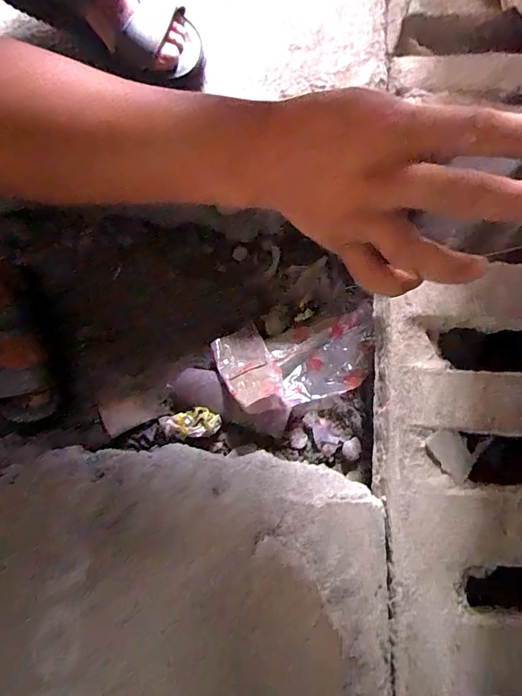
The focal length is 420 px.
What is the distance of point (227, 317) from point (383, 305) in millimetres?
255

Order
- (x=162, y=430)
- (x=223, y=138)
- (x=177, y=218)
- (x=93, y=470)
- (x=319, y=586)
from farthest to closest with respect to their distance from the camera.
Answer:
(x=177, y=218)
(x=162, y=430)
(x=93, y=470)
(x=319, y=586)
(x=223, y=138)

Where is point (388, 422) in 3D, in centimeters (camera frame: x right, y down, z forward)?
(12.9, 7.5, 42.0)

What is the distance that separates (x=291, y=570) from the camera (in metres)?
0.368

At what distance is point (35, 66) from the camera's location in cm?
24.0

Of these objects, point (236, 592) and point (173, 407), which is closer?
point (236, 592)

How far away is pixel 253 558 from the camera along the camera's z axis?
36.2 cm

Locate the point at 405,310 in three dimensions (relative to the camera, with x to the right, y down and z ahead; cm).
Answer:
(15.5, -4.0, 44.5)

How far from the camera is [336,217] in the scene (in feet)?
0.792

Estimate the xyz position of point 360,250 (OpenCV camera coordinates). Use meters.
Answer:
(0.058, -0.057, 0.242)

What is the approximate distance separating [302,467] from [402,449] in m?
0.114

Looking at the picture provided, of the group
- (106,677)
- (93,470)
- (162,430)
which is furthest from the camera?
(162,430)

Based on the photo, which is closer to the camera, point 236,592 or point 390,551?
point 236,592

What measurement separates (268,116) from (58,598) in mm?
388

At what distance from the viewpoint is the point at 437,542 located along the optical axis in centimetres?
39.3

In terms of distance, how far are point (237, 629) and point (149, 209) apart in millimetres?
551

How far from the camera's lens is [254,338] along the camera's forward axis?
61.4cm

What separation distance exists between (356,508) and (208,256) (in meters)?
0.421

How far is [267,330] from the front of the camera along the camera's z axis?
0.627 metres

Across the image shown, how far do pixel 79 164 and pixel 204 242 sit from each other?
0.402 metres

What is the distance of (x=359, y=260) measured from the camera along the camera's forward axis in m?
0.244

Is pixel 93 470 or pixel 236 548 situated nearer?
pixel 236 548

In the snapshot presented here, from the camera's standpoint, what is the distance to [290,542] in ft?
1.240
